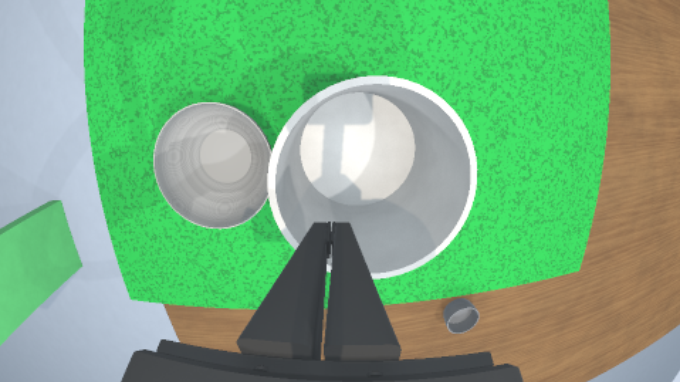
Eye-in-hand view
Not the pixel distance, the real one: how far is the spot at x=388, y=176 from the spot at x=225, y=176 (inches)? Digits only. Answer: 6
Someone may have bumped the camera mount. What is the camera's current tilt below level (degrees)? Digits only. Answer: 71
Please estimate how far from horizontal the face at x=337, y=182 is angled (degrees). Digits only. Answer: 0
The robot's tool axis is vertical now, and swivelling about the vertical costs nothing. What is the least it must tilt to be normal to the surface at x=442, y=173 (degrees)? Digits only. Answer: 86
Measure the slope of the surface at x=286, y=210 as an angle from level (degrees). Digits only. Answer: 87
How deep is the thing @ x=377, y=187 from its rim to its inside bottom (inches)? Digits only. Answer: 4
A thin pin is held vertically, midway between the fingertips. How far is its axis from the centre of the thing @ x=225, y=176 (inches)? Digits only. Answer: 4
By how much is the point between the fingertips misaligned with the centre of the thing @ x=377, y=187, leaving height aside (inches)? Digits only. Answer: 1
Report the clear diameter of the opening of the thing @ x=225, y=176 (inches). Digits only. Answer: 4
